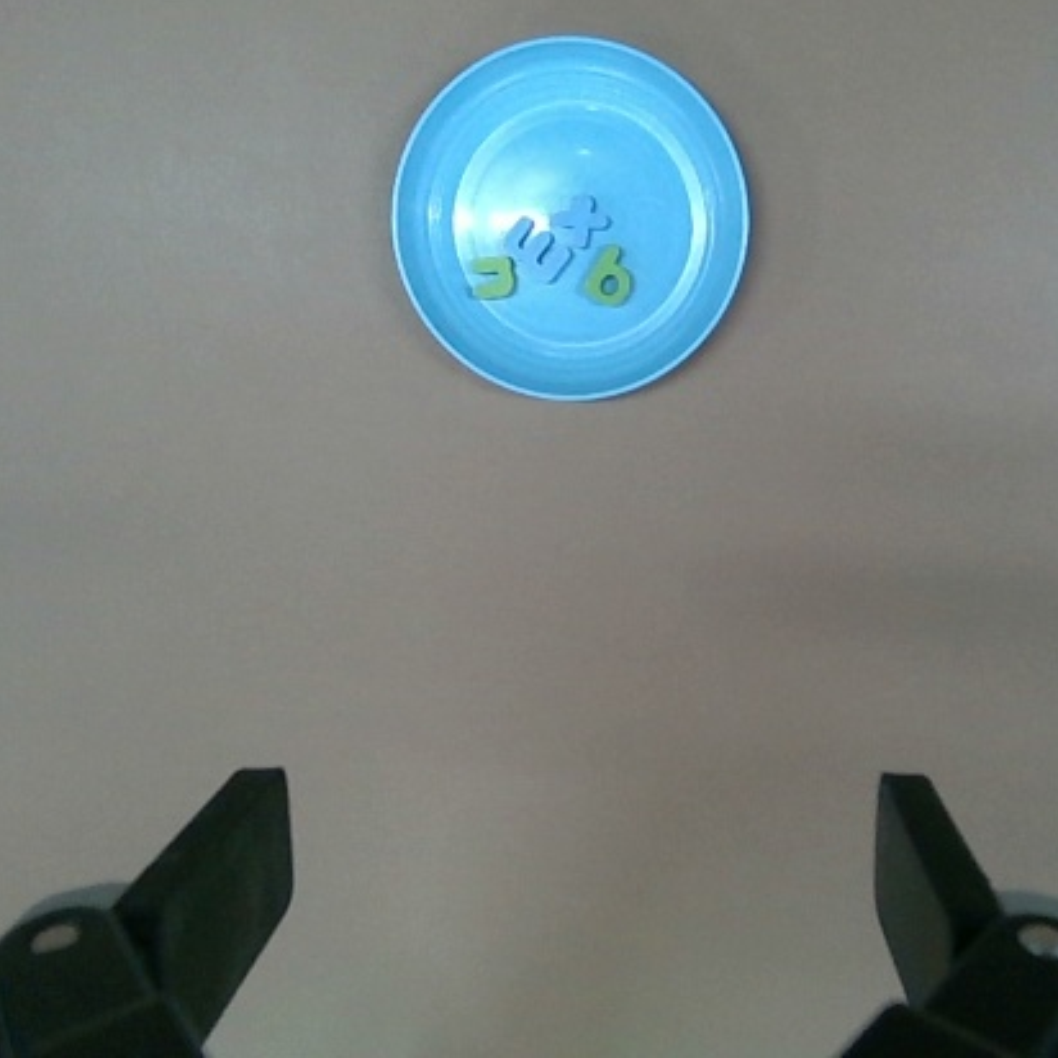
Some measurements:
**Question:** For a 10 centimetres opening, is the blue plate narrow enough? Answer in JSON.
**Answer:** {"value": false}

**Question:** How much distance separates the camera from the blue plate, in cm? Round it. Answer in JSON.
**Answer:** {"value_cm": 57}

